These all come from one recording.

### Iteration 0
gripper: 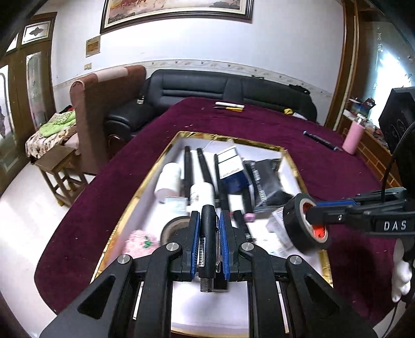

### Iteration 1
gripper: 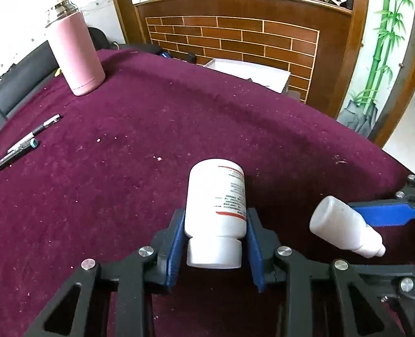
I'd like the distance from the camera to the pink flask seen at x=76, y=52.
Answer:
It's roughly 0.206 m from the lens.
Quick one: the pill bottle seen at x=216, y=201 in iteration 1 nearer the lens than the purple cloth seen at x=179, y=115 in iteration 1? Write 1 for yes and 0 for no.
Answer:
1
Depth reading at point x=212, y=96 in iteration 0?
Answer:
Estimated at 1.363 m.
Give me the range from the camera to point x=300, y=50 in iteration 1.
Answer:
It's about 0.539 m away.
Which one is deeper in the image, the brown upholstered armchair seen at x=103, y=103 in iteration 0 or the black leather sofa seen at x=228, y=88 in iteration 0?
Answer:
The farther one is the black leather sofa.
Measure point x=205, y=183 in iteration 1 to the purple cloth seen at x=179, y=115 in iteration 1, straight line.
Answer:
Roughly 0.108 m.
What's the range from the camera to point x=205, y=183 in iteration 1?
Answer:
0.107 m.
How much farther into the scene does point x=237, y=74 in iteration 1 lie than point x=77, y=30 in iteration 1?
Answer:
Point x=237, y=74 in iteration 1 is farther by 0.437 m.
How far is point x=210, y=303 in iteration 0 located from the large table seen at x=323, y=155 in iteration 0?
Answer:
They're about 0.492 m apart.
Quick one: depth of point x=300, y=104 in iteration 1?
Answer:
It's about 0.180 m away.
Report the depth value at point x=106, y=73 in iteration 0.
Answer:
I'd say 0.874 m.
